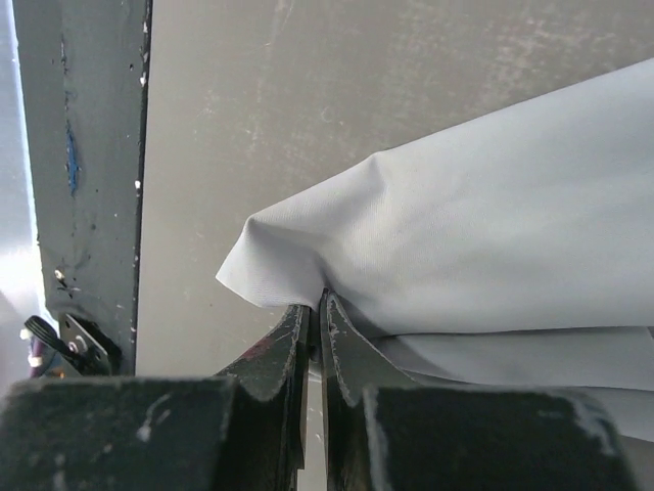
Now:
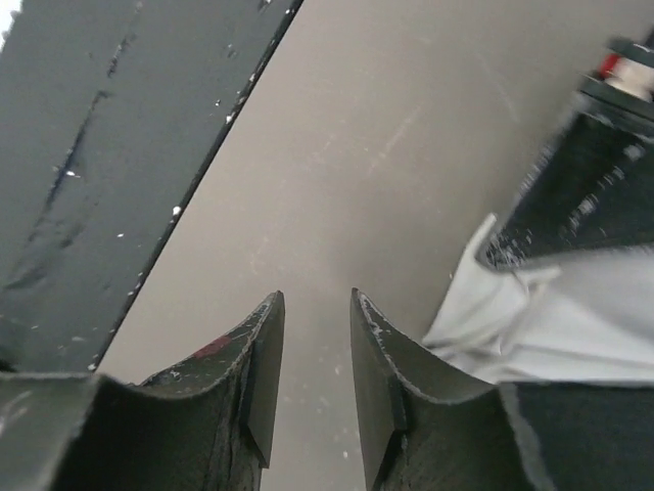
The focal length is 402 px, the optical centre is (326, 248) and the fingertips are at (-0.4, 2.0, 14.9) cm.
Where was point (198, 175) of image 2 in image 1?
[141, 149]
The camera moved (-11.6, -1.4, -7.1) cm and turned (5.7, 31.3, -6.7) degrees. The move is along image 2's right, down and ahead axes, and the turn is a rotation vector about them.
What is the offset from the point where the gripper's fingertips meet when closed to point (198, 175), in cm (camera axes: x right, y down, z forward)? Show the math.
In image 1: (141, 149)
Lens distortion: small
Corrected for the turn = (141, 149) rotated by (-5.7, -31.3, 6.7) degrees = (-230, 96)
Shift in x = -230 − 198 = -428 px
Pixels from centre = -230 − 326 = -556 px
Depth = (focal length × move right − pixels from centre × move ahead) / shift = (402 × (-11.6) − (-556) × (-7.1)) / (-428) = (-4663.2 − 3947.6) / (-428) = -8610.8 / (-428) = 20.1 cm
Right of the camera = (x − centre x) × depth / focal length = (198 − 326) × 20.1 / 402 = -6.4 cm
Down from the camera = (y − centre y) × depth / focal length = (175 − 248) × 20.1 / 402 = -3.7 cm
Offset = (right, down, depth) − fingertips = (-6.4, -3.7, 20.1) − (-0.4, 2.0, 14.9) = (-6.0, -5.7, 5.2) cm
Between the fingers? no
